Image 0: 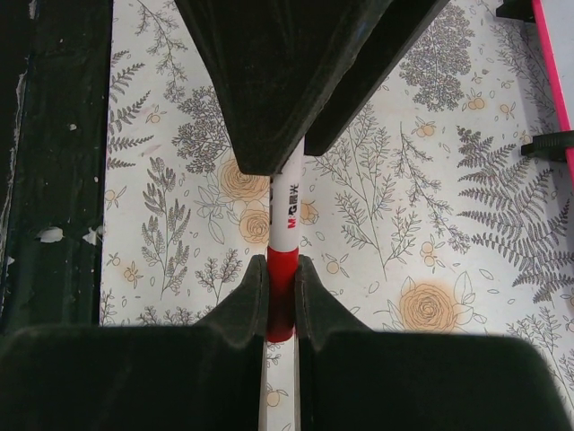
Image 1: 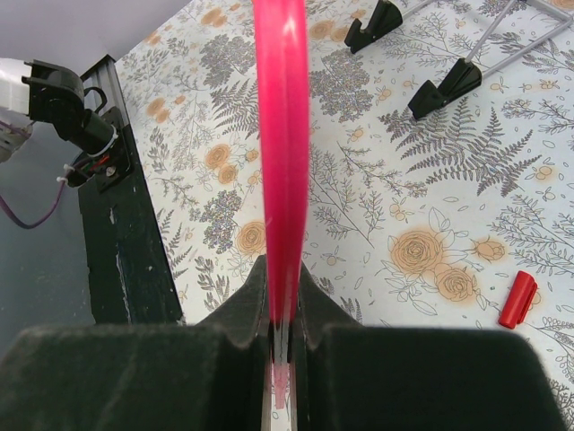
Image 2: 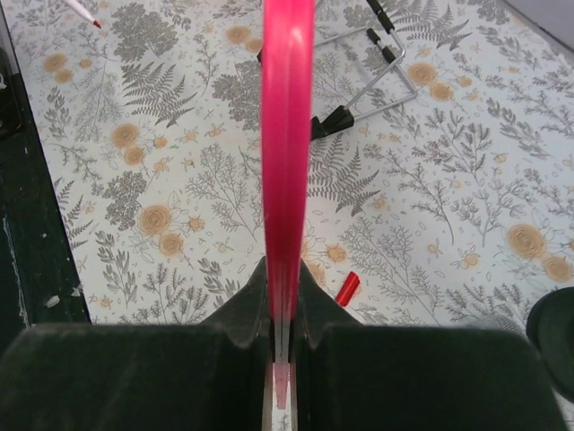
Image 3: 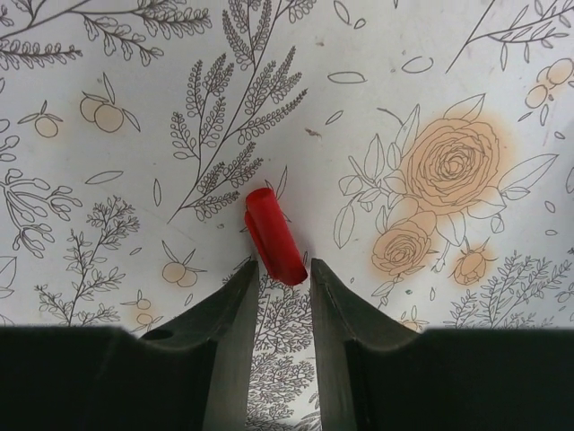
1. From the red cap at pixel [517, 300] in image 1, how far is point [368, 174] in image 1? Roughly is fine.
About 17 centimeters.
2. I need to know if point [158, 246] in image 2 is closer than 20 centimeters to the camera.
No.
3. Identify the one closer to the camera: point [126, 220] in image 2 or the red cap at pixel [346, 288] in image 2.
The red cap at pixel [346, 288] in image 2.
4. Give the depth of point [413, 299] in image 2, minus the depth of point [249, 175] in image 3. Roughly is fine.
24 centimeters.
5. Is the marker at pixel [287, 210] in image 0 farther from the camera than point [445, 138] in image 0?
No.
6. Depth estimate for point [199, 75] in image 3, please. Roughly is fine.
About 11 centimeters.
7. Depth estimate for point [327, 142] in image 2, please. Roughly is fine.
About 46 centimeters.
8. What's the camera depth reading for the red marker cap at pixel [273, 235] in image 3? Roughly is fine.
About 14 centimeters.
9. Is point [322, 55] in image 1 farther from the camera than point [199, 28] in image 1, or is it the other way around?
Point [199, 28] in image 1.
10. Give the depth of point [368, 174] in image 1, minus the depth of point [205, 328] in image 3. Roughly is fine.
28 centimeters.
